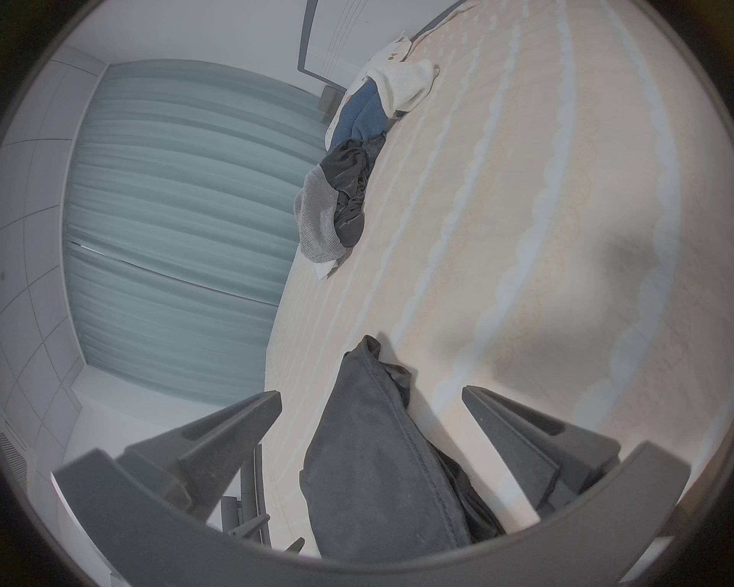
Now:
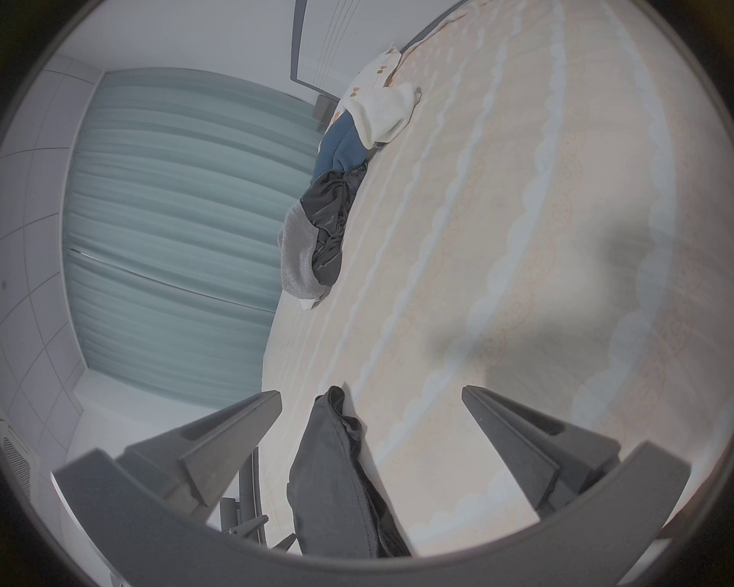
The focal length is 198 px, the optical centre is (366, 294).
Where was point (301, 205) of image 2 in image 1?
[320, 168]
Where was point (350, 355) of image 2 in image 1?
[386, 300]
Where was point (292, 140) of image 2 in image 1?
[298, 131]
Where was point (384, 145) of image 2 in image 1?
[404, 114]
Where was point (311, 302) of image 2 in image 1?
[329, 266]
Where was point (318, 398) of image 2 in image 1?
[347, 354]
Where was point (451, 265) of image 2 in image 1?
[501, 175]
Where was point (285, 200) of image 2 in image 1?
[291, 190]
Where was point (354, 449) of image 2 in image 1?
[403, 400]
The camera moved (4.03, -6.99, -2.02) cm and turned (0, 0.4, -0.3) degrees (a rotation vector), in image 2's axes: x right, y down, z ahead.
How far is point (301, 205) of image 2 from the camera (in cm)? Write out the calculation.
In image 1: (320, 168)
Lens distortion: too large to triangulate
Estimated depth ≈ 36.3 cm
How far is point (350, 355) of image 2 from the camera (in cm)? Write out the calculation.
In image 1: (386, 300)
Lens distortion: small
Without the rotation = (386, 300) rotated by (0, -0.4, 0.3) degrees = (385, 300)
Parallax in y = 300 - 355 = -55 px
Pixels from centre = 300 - 294 = 6 px
Depth = (focal length · move down - pixels from centre · move ahead) / parallax = (198 · (-6.99) - 6 · (-2.02)) / (-55) = (-1384.02 - (-12.12)) / (-55) = -1371.9 / (-55) = 24.9 cm
